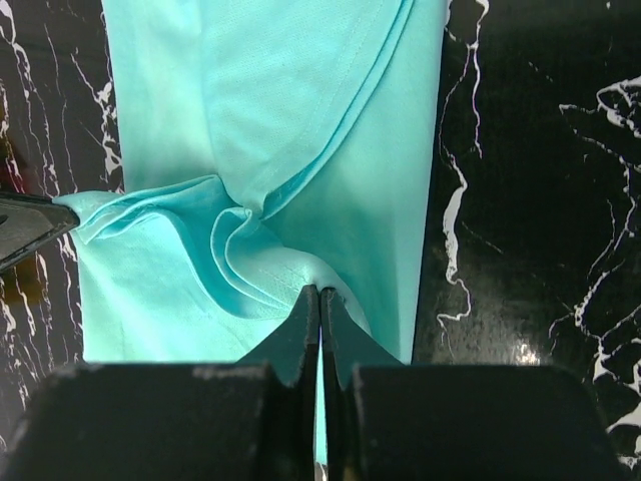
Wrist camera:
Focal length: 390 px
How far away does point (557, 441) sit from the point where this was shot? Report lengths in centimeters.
Estimated at 3.0 centimetres.
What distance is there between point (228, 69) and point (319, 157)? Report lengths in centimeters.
I'd say 7.7 centimetres.
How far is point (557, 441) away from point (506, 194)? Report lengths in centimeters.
Close to 16.7 centimetres.
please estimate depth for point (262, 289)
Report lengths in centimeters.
Its depth is about 17.6 centimetres.
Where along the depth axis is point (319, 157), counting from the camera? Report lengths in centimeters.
Estimated at 20.8 centimetres.
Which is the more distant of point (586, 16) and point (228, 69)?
Point (228, 69) is deeper.
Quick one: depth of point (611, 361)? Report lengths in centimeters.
That's 17.3 centimetres.
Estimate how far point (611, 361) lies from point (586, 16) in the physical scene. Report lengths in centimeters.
They're about 14.5 centimetres apart.
